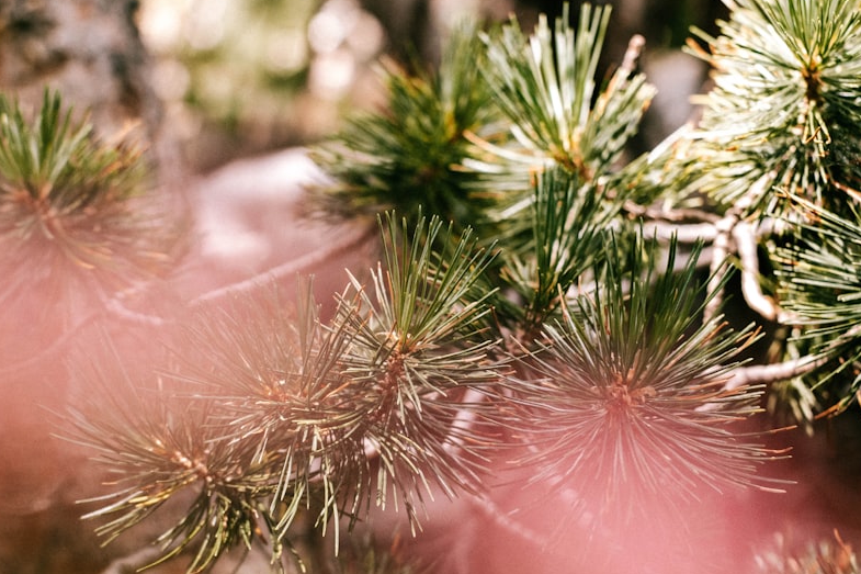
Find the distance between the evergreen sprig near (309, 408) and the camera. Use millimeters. about 301 millimeters
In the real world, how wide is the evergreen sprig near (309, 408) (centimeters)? about 9.4 centimeters
